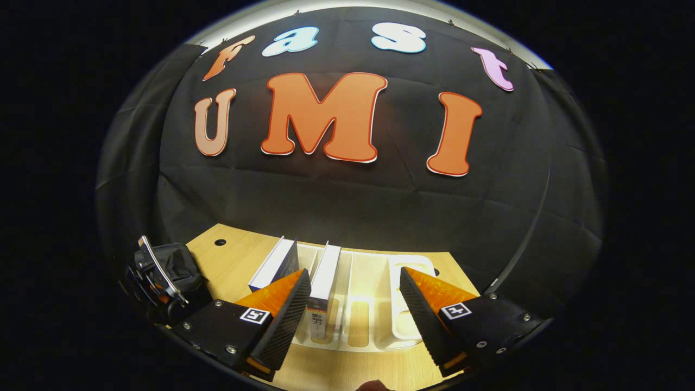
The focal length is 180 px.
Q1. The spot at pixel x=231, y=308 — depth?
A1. 2.4 in.

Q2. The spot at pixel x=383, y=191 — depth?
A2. 20.0 in.

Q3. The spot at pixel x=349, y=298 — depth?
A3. 15.3 in.

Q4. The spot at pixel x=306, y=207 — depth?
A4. 22.5 in.

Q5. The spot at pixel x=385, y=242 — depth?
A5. 23.8 in.

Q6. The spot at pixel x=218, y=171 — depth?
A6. 21.5 in.

